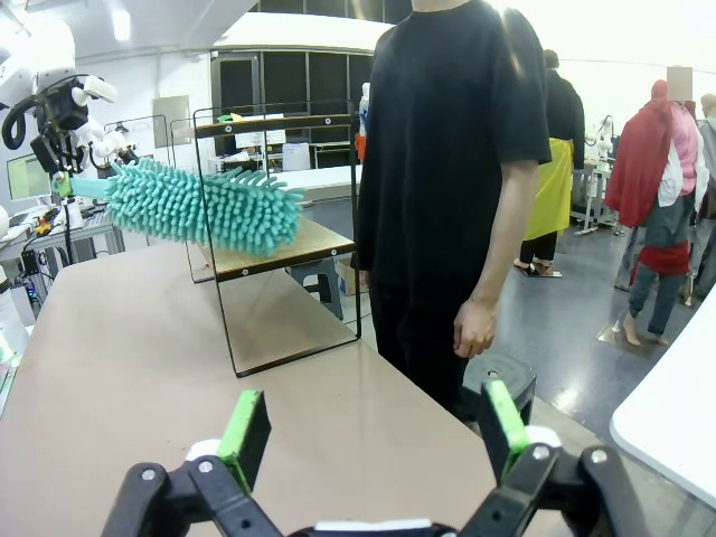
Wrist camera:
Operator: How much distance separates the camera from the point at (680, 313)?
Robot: 7.1 ft
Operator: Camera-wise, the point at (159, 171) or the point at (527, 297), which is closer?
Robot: the point at (159, 171)
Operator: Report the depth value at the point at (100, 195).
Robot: 1.6 ft
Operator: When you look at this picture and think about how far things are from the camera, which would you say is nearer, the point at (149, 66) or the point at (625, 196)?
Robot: the point at (625, 196)
